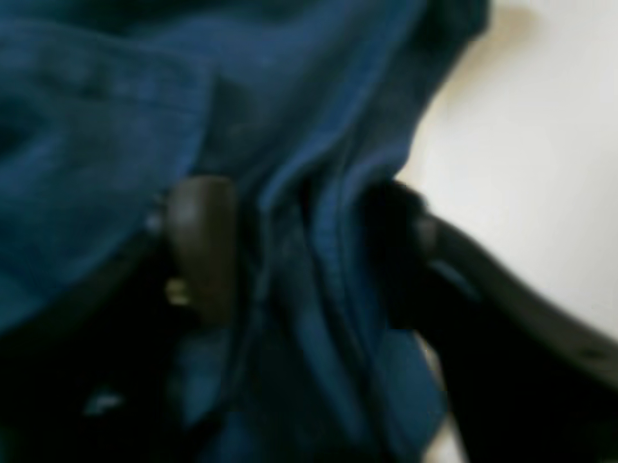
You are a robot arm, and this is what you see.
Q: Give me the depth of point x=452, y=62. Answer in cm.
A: 10.8
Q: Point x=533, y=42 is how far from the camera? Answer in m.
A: 0.113
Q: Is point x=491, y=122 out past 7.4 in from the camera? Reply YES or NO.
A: NO
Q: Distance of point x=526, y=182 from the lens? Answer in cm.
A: 11.2
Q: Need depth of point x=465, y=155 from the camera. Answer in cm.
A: 11.2
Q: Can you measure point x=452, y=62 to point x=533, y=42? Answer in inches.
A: 1.2
